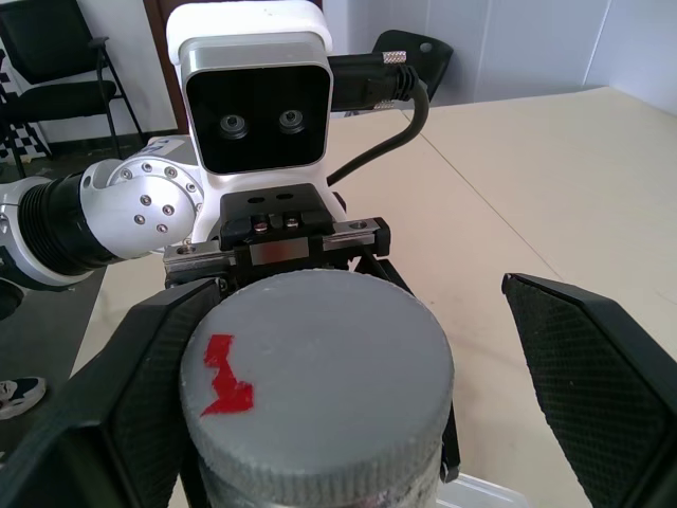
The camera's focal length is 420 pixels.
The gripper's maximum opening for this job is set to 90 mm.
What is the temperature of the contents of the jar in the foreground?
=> The temperature of the contents cannot be determined from the photo.
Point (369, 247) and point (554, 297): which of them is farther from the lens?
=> The farther one is point (369, 247).
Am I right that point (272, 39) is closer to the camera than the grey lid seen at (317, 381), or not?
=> No
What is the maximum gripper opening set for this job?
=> 90 mm.
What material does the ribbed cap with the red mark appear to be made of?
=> The cap appears to be made of plastic.
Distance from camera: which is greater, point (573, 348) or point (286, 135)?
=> Point (286, 135) is more distant.
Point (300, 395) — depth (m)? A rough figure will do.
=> I'd estimate 0.07 metres.
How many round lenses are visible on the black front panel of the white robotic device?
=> Two lenses.
